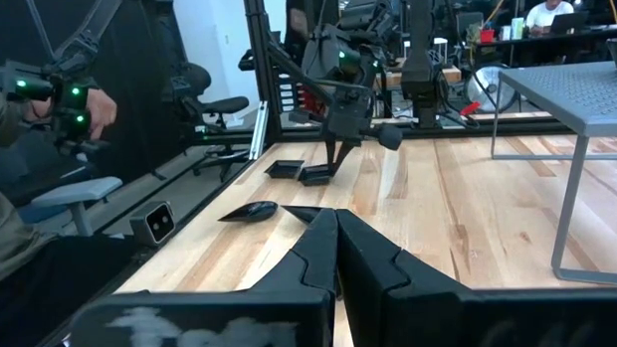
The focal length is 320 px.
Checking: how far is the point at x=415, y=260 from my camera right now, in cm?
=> ~7.0 centimetres
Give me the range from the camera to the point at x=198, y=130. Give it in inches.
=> ~37.6 inches
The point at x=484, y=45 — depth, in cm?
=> ~331.0 centimetres
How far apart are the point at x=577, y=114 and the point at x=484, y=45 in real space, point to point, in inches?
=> ~144.8 inches
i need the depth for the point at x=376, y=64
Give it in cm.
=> ~49.5 centimetres
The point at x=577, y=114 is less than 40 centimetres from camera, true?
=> yep
